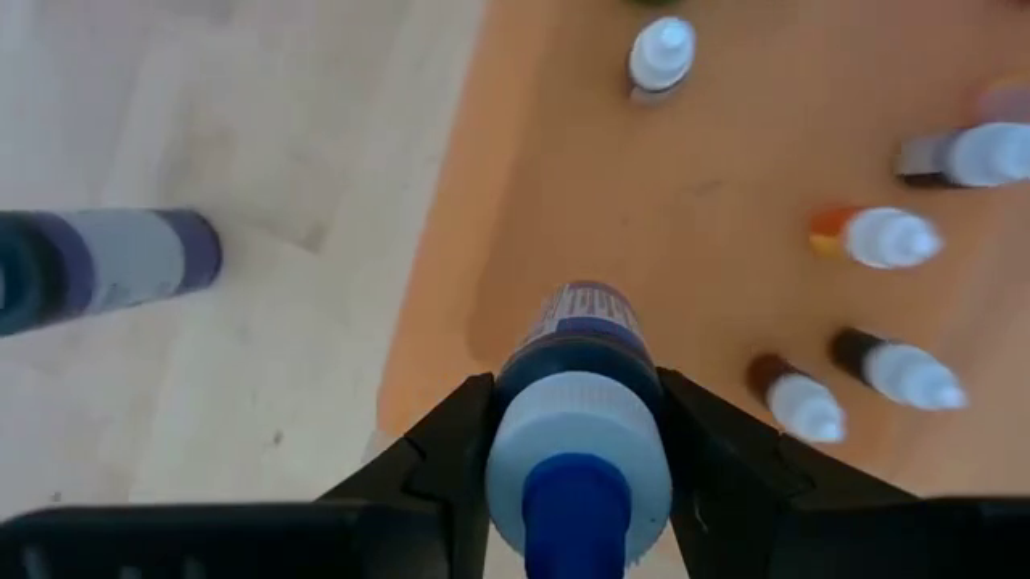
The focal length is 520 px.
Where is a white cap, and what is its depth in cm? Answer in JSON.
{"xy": [892, 242], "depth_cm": 14.6}
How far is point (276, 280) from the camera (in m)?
0.217
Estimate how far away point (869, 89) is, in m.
0.182
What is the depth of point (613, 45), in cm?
18.9
